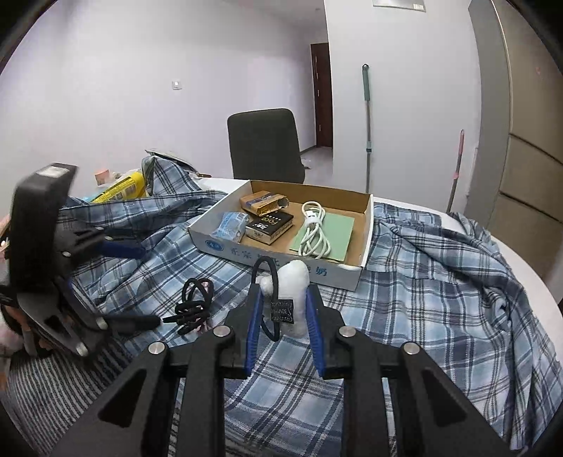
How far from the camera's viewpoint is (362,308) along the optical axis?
209 millimetres

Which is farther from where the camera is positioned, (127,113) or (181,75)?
(181,75)

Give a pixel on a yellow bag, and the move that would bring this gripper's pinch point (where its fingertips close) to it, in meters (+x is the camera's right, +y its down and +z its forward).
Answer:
[119, 190], offset (-0.300, -0.120, 0.185)

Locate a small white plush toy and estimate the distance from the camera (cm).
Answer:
(295, 281), 11.8 cm

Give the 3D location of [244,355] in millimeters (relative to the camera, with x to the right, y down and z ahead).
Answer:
(-13, 45, 71)

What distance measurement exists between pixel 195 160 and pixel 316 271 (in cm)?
200.4

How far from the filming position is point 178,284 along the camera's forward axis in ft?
0.849

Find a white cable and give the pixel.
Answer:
(312, 231)

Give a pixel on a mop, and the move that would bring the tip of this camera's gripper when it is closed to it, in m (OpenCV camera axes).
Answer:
(368, 133), offset (0.542, -0.660, 1.016)

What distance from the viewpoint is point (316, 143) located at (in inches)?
159.80

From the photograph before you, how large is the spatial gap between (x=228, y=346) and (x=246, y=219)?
0.283 meters

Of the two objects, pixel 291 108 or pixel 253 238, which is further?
pixel 291 108

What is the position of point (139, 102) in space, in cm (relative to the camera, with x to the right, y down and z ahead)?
(-109.0, -102.3, 117.4)

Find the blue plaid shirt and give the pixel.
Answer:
(422, 299)

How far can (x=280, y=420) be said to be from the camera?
0.121 m

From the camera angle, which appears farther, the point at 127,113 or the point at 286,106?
the point at 286,106

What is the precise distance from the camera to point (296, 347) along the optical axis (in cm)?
18.2

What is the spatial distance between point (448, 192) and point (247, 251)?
4.479 ft

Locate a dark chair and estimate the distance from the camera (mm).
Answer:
[264,144], 1040 mm

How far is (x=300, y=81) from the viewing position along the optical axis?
300.9 centimetres

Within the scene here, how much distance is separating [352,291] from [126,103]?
1828mm

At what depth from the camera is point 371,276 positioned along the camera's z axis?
251 millimetres

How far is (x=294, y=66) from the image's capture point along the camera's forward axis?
2.730 meters
